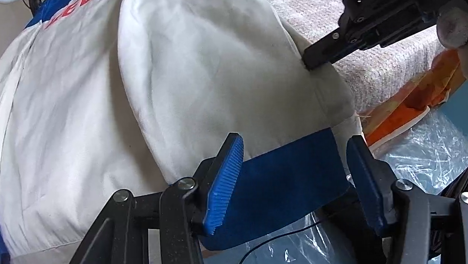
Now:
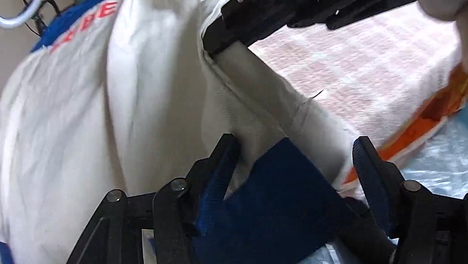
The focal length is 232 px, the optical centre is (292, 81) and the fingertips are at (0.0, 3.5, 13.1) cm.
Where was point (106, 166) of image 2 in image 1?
[112, 126]
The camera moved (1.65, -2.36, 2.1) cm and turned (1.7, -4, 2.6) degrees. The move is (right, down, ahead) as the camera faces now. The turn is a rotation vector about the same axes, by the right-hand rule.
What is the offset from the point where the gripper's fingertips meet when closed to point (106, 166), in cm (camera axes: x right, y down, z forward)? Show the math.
Match in image 1: (112, 126)
Lens distortion: too large to triangulate
Estimated depth ≈ 14.1 cm
Right of the camera ≈ -16.1 cm
Down from the camera ≈ 7.3 cm
Offset = (right, down, depth) - fingertips = (-16.1, 7.3, 14.1) - (0.0, 3.5, 13.1) = (-16.1, 3.8, 1.0) cm
Between the fingers? no
